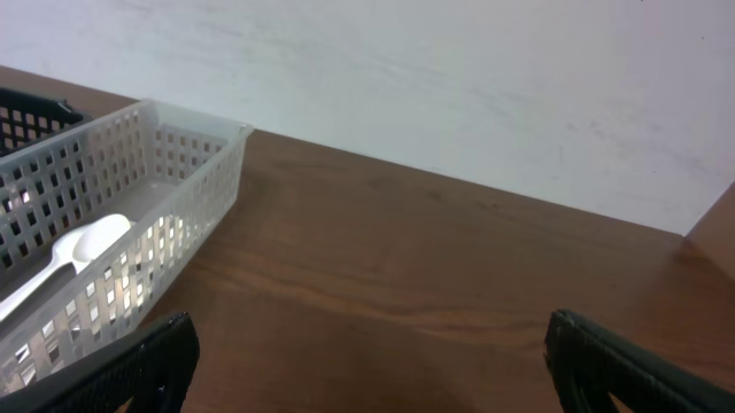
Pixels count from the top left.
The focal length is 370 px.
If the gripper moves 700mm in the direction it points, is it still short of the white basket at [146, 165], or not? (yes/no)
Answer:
No.
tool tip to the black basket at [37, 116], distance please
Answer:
40.4cm.
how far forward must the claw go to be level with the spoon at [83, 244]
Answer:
18.9cm.
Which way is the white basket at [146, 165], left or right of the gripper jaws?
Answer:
Left.
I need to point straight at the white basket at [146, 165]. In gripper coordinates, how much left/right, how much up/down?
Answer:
Left by 24.4cm / down by 6.0cm.
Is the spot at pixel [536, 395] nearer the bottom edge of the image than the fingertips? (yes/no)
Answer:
Yes.
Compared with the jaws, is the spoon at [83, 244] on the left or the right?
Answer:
Left.
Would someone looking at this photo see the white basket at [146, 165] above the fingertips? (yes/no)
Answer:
Yes.
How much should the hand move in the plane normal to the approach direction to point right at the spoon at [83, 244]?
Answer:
Left by 23.2cm / down by 8.5cm.
